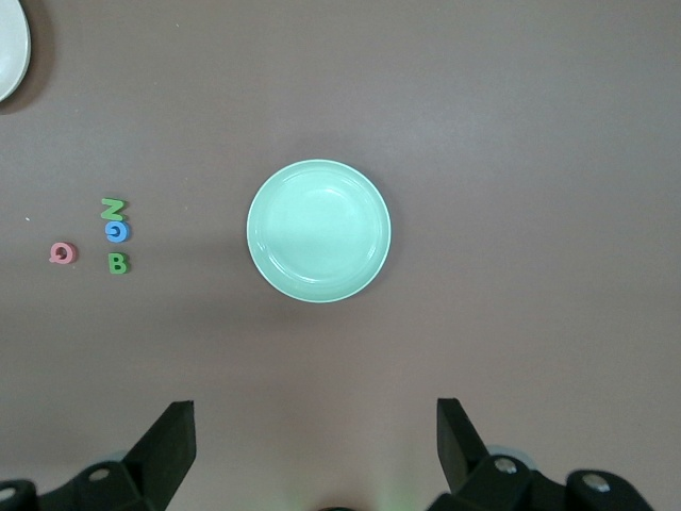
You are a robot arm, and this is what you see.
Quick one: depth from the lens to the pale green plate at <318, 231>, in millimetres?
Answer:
586 mm.
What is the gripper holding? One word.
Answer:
Nothing
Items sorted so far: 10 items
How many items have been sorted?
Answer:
10 items have been sorted so far.
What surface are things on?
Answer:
A plain grey-brown surface
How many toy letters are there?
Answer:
There are four toy letters.
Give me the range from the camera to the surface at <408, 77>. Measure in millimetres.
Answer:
550 mm.
